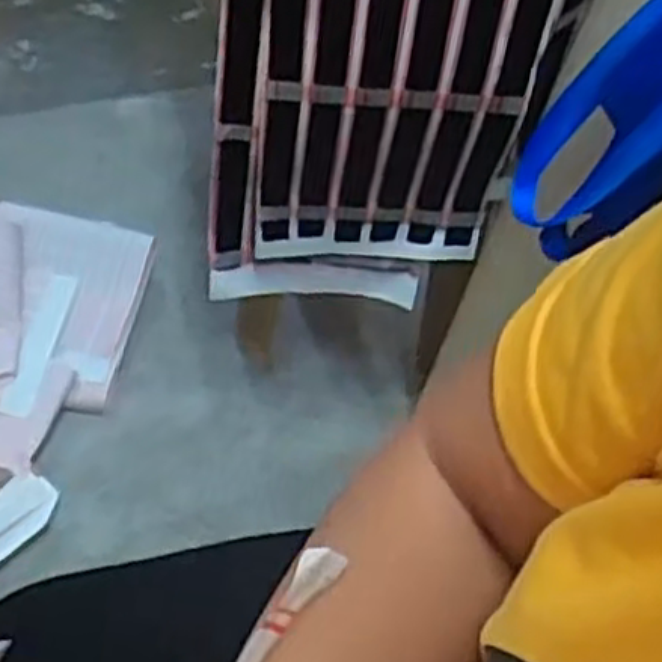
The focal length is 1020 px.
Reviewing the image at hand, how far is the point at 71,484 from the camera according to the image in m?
1.170

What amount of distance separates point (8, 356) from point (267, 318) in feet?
1.085

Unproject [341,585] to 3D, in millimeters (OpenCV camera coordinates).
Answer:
(4, 91, 369)

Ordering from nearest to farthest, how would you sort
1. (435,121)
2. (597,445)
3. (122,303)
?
1. (597,445)
2. (435,121)
3. (122,303)

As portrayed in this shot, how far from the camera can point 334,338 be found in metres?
1.377

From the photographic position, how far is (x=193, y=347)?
1330mm

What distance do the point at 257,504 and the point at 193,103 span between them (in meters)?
0.651

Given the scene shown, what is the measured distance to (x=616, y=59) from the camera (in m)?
0.675

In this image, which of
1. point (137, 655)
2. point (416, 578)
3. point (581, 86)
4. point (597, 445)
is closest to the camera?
point (597, 445)

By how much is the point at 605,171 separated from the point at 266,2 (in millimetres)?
270

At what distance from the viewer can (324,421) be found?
4.231ft

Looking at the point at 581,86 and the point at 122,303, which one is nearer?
the point at 581,86

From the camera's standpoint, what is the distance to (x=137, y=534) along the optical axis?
117.5 centimetres

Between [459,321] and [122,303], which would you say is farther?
[122,303]

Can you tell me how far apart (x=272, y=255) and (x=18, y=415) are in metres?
0.417

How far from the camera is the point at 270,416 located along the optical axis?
1287 millimetres

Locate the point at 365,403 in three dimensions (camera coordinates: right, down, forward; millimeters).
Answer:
(43, 91, 1303)

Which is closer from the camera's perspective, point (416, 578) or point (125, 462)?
point (416, 578)

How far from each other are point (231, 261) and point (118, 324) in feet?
1.184

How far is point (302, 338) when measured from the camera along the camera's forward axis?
4.403ft

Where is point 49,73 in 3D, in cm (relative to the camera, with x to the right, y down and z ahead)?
(-44.6, -40.8, 158.9)

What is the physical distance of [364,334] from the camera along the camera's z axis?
4.537 ft
